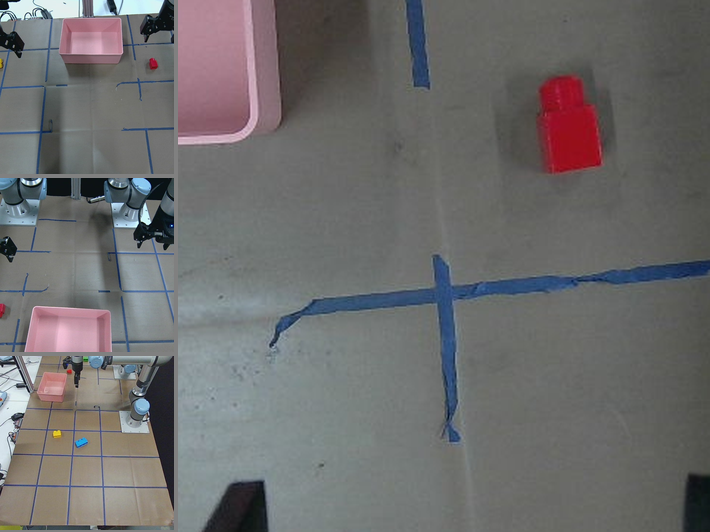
distance from camera to the surface at (255, 87): 13 inches
direct distance the red block at pixel (569, 127)–the surface at (199, 516): 14 inches
Euclidean the surface at (270, 57)–the surface at (572, 168): 7 inches
camera proximity the surface at (603, 474) vs the red block at pixel (569, 127): The red block at pixel (569, 127)
lens-to-surface at (437, 474) distance: 18 inches
depth to the surface at (550, 8): 17 inches
